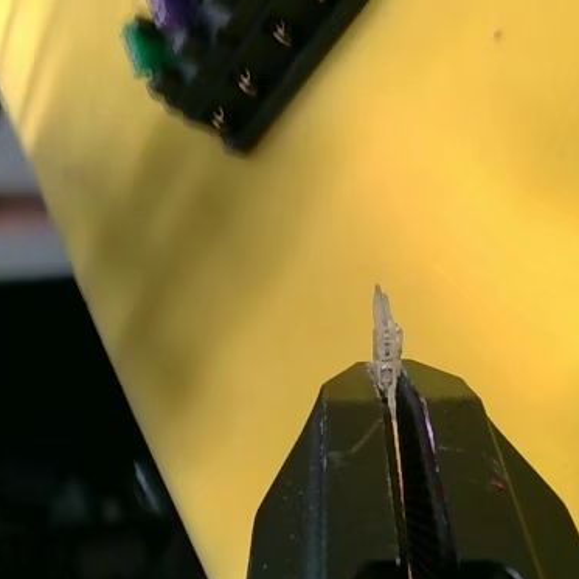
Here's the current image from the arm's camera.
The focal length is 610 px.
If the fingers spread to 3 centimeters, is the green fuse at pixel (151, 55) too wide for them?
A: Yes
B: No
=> B
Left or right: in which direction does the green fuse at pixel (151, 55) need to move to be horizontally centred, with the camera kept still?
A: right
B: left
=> A
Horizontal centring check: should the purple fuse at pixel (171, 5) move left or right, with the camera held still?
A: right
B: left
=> A
